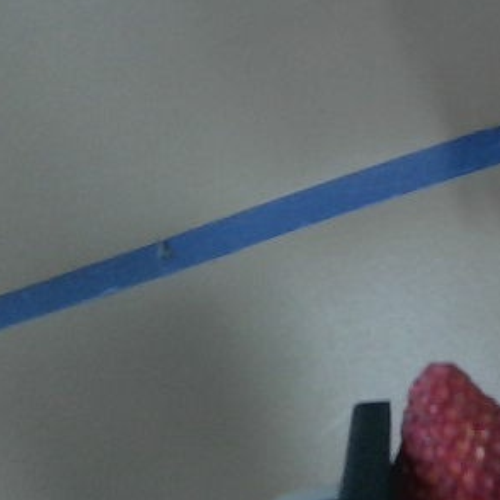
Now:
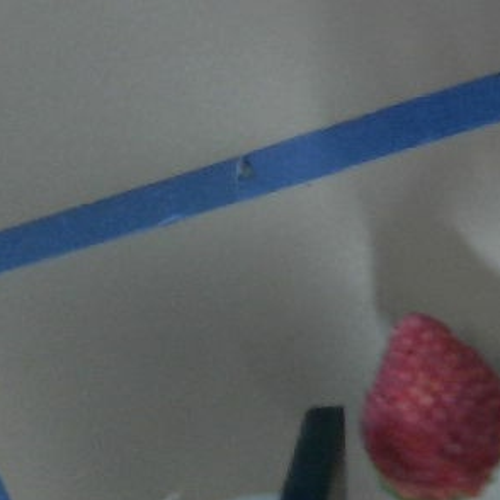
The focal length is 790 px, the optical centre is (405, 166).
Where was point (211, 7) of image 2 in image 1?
[136, 129]
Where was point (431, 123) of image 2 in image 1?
[304, 212]
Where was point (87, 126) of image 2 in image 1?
[43, 221]
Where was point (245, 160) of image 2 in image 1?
[165, 244]
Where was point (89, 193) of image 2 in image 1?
[45, 272]
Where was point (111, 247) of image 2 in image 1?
[63, 314]
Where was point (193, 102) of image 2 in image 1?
[124, 201]
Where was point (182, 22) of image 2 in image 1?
[114, 141]
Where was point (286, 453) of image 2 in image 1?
[207, 476]
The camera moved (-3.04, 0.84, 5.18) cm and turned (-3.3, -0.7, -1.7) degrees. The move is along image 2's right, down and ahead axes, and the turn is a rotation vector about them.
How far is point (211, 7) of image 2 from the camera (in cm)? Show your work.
Same point in image 1: (136, 129)
Lens distortion: small
Without the rotation = (136, 129) rotated by (3.3, 0.7, 1.7) degrees = (147, 76)
Disparity in y = 76 - 7 = 69 px
Pixels from centre = 76 - 166 = -90 px
Depth = (focal length * move down - pixels from centre * move ahead) / disparity = (790 * 0.84 - (-90) * 5.18) / 69 = (663.6 - (-466.2)) / 69 = 1129.8 / 69 = 16.4 cm
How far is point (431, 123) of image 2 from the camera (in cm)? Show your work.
Same point in image 1: (304, 212)
Lens distortion: small
Without the rotation = (304, 212) rotated by (3.3, 0.7, 1.7) degrees = (313, 164)
Disparity in x = 313 - 431 = -118 px
Pixels from centre = 313 - 405 = -92 px
Depth = (focal length * move right - pixels from centre * move ahead) / disparity = (790 * (-3.04) - (-92) * 5.18) / (-118) = (-2401.6 - (-476.56)) / (-118) = -1925.04 / (-118) = 16.3 cm
